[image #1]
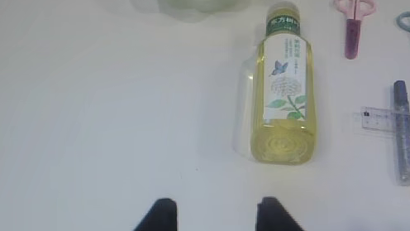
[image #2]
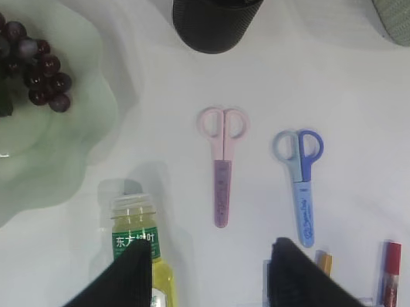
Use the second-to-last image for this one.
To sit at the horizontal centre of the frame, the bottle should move left.
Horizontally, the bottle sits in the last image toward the left.
